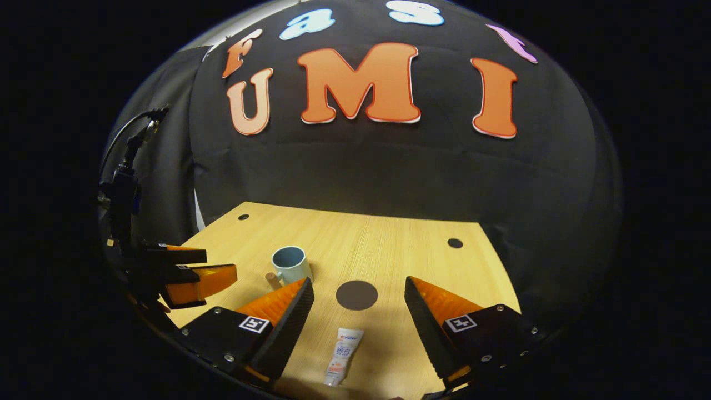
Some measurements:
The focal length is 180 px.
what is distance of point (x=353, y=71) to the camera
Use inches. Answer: Estimated at 12.8in.
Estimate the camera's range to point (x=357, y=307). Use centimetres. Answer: 28.5cm.
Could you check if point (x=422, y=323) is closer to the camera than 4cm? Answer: no
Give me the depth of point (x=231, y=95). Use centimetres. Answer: Roughly 42.6cm from the viewpoint.
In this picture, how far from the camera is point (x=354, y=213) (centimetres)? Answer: 61.5cm, roughly.
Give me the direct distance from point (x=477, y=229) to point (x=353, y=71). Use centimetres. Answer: approx 62.3cm
